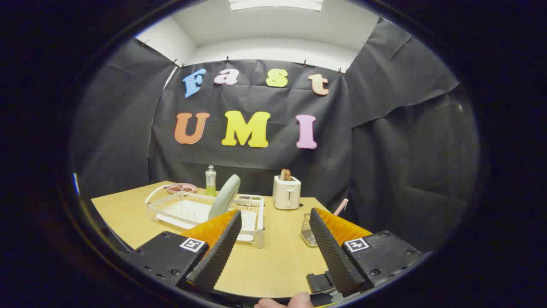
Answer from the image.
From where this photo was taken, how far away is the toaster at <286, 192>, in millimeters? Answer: 654 millimetres.
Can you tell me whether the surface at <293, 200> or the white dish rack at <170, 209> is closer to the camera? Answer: The white dish rack at <170, 209>.
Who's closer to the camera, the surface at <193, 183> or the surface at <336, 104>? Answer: The surface at <193, 183>.
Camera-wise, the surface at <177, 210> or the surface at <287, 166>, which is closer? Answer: The surface at <177, 210>.
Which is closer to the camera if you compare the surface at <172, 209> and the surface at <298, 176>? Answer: The surface at <172, 209>.
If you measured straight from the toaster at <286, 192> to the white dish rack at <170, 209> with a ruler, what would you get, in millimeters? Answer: 551 millimetres.
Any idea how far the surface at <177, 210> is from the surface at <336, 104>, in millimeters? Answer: 1403 millimetres.
